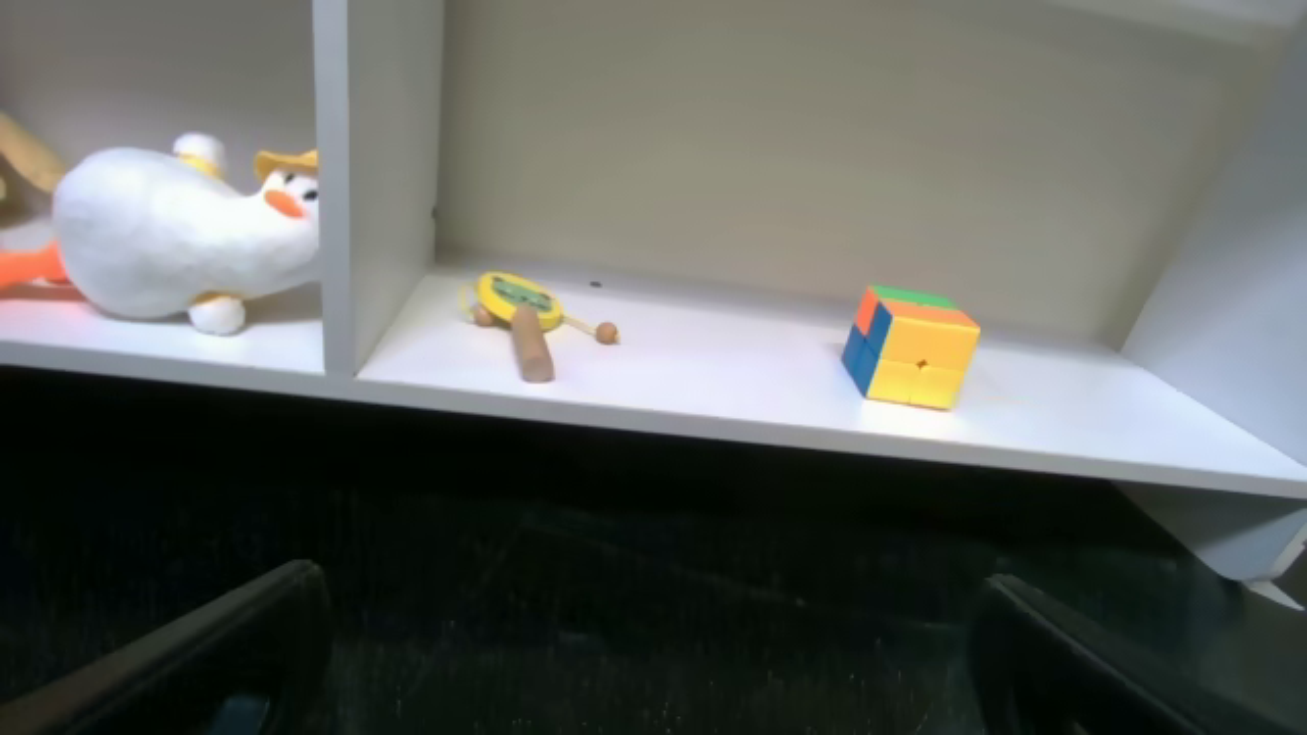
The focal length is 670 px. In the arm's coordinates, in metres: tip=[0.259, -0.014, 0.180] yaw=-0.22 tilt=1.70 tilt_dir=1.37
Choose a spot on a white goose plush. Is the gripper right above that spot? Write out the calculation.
White goose plush: at (170, 246)
Spot straight below the gripper: below the picture
Gap right in the picture ≈ -0.216 m
Gap up in the picture ≈ 0.188 m
Picture right, in the arm's axes = (cos(yaw), sin(yaw)) = (cos(-0.22), sin(-0.22)) = (0.976, -0.218)
Picture up, in the arm's axes = (-sin(yaw), cos(yaw)) = (0.218, 0.976)
Move = gap right × picture right + gap up × picture up = -0.216 × (0.976, -0.218) + 0.188 × (0.218, 0.976) = (-0.170, 0.231) m
Goal = tip + move = (0.259, -0.014) + (-0.170, 0.231) = (0.089, 0.217) m
Distance to move = √((-0.170)² + 0.231²) = 0.287 m
Lined up (within 0.02 m)? 0.287 ≥ 0.02, so no
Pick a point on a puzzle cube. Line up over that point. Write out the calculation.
Puzzle cube: at (920, 337)
Spot straight below the gripper: below the picture
Gap right in the picture ≈ 0.131 m
Gap up in the picture ≈ 0.256 m
Picture right, in the arm's axes = (cos(yaw), sin(yaw)) = (cos(-0.22), sin(-0.22)) = (0.976, -0.218)
Picture up, in the arm's axes = (-sin(yaw), cos(yaw)) = (0.218, 0.976)
Move = gap right × picture right + gap up × picture up = 0.131 × (0.976, -0.218) + 0.256 × (0.218, 0.976) = (0.184, 0.221) m
Goal = tip + move = (0.259, -0.014) + (0.184, 0.221) = (0.443, 0.207) m
Distance to move = √(0.184² + 0.221²) = 0.288 m
Lined up before the move (within 0.02 m)? 0.288 ≥ 0.02, so no
